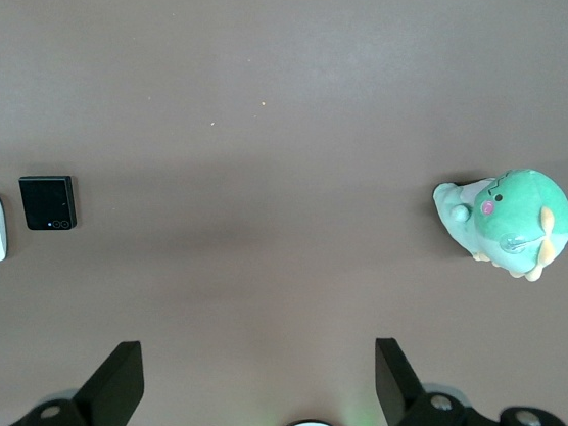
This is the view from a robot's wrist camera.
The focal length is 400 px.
How far off is the point at (47, 104) from whoever took this picture? I need it in centimetres. Round it. Return JSON. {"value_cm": 57}
Does the point at (224, 93) appear closer to the camera than the point at (88, 315) in this picture? Return JSON. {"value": true}
Please compute the straight-line distance between the point at (88, 315) and the point at (122, 75). I need it in centimetres. Round it. Return JSON. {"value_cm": 40}
Please tell me the depth of the point at (485, 221) as seen from the camera. I need it in centimetres. Round it. Return JSON. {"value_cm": 47}
The point at (454, 388) is how far from the camera? I need it in centimetres. Round it. Return JSON. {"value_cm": 70}
